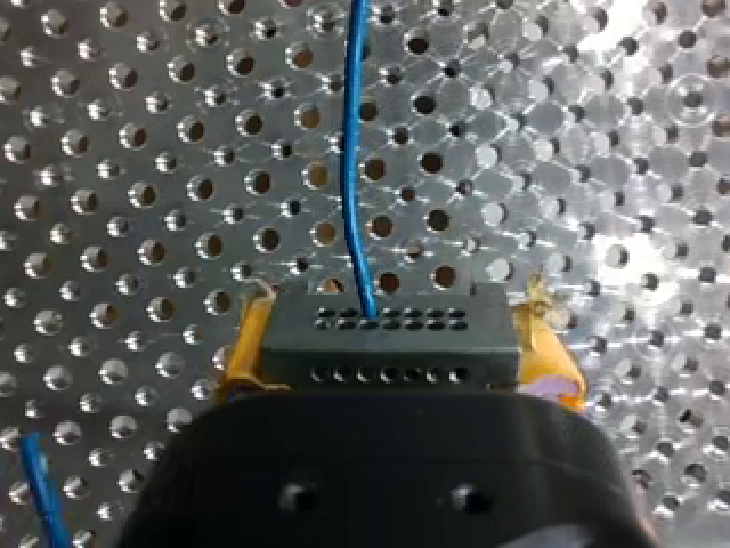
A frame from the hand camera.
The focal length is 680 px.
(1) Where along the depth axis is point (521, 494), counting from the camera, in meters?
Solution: I'd estimate 0.070 m.
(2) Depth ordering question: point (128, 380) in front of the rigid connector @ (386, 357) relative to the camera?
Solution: no
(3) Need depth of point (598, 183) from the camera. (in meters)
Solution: Roughly 0.235 m from the viewpoint.
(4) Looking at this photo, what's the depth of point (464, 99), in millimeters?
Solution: Close to 234 mm.
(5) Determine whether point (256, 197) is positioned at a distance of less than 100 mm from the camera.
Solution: no
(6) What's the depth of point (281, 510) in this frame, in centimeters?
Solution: 7.0 cm or so.
